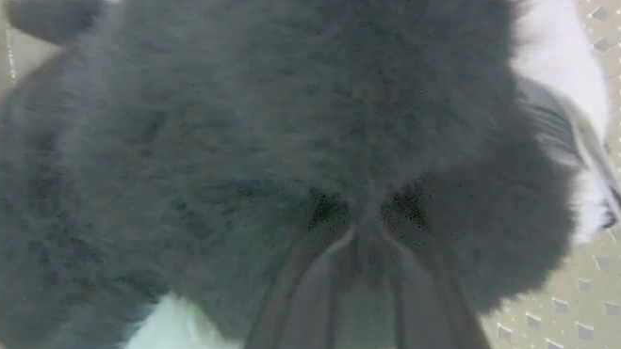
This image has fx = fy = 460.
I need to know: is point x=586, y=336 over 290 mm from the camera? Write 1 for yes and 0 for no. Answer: 0
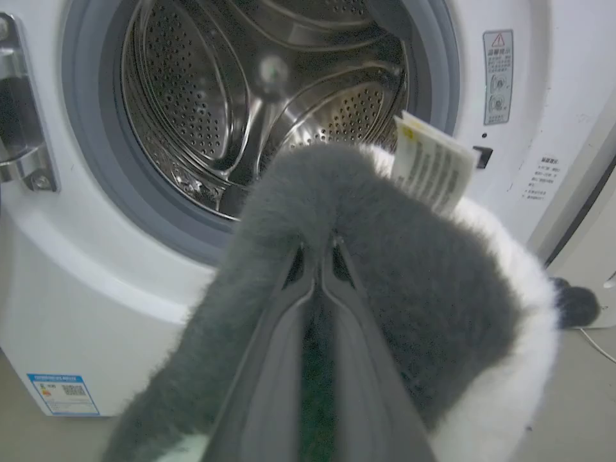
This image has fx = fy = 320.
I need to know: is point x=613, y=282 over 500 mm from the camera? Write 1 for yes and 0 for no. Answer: 1
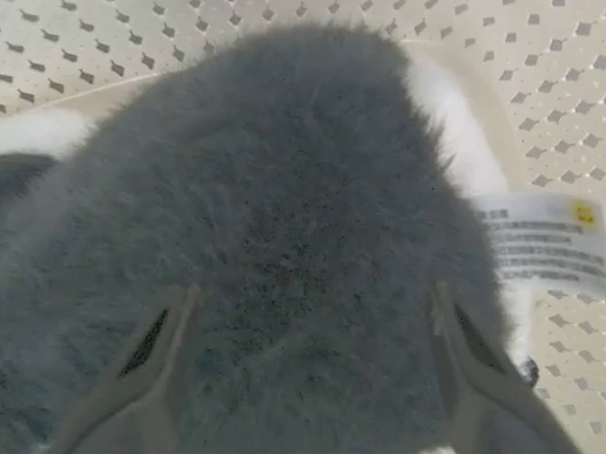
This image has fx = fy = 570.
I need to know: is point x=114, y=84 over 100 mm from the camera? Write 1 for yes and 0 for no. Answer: 1
